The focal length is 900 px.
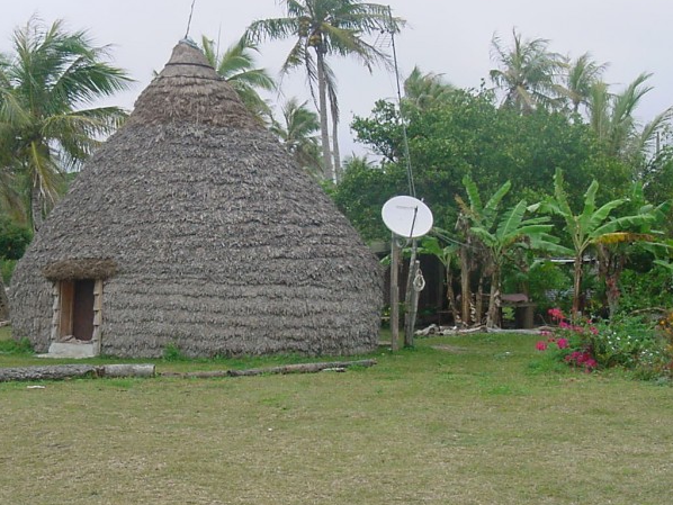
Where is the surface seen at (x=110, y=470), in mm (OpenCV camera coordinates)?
(-1539, 1489, 6122)

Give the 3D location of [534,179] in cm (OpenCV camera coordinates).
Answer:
(456, -169, 2088)

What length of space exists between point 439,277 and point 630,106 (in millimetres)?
9770

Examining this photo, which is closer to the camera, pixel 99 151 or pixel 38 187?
pixel 99 151

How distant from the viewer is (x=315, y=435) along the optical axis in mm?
7460

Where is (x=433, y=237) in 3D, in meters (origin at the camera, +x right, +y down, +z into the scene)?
(2.16, -0.32, 20.03)

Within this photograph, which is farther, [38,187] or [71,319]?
[38,187]

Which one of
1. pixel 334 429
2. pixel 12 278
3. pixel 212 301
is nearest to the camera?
pixel 334 429

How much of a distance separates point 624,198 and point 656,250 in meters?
1.41

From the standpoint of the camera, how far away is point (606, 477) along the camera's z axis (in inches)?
233

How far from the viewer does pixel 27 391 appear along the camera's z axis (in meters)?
10.00

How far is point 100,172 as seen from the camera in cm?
1533

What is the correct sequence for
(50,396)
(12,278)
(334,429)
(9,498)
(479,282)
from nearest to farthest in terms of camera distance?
(9,498)
(334,429)
(50,396)
(12,278)
(479,282)

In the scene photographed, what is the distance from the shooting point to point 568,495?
5491 millimetres

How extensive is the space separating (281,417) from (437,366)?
5038mm

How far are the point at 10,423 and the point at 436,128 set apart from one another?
47.3 feet

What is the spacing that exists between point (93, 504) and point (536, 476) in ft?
9.28

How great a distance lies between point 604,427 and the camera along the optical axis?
7709 millimetres

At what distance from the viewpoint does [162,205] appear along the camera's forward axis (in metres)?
14.2

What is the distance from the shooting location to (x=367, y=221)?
21.2 metres

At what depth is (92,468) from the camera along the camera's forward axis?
6191mm

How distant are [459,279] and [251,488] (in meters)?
17.1
